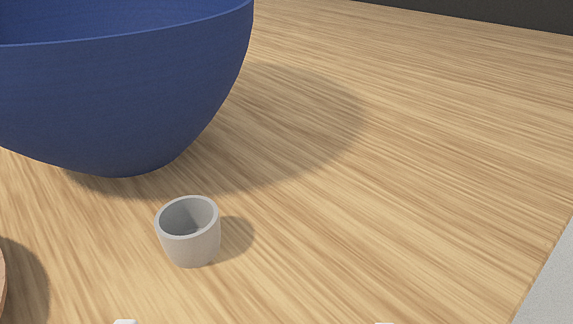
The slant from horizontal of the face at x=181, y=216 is 86°.
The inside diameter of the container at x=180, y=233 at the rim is 34 millimetres.
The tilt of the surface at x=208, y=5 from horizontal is 75°.
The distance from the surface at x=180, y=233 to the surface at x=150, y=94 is 97 millimetres.
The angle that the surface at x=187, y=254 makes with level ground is 86°.
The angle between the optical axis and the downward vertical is 55°.
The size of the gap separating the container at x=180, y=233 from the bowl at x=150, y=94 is 45 millimetres.
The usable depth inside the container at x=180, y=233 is 27 millimetres.
